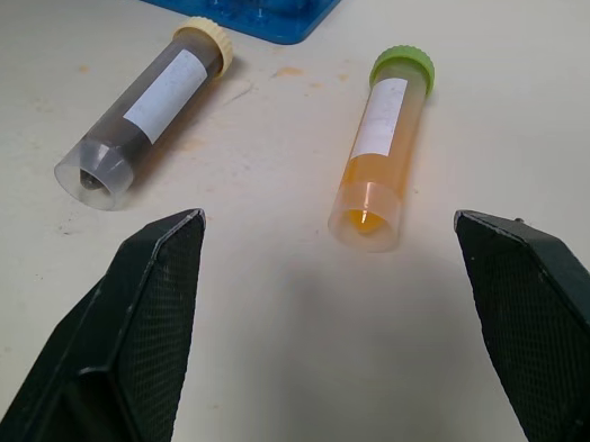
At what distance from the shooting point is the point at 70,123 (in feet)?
0.767

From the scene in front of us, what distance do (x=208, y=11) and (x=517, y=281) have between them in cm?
28.9

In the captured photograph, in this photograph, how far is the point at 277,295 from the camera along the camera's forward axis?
178 mm

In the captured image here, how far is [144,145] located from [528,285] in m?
0.176

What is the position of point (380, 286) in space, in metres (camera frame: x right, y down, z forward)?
(0.035, 0.027, 0.184)

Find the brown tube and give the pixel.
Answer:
(151, 110)

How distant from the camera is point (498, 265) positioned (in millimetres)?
83

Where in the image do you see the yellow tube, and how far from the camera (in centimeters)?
(381, 146), 20.5 centimeters

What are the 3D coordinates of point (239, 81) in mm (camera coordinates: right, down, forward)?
(-34, -86, 269)

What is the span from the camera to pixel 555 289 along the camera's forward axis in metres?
0.067

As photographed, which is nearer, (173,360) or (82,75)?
(173,360)

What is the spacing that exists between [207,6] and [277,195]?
0.561ft

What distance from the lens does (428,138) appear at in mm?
245

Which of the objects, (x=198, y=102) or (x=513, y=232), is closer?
(x=513, y=232)

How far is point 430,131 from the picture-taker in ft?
0.817

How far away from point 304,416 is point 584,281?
10.2cm

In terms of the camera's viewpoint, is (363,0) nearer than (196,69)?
No

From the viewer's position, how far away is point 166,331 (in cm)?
7.4

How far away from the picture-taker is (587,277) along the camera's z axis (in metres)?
0.068
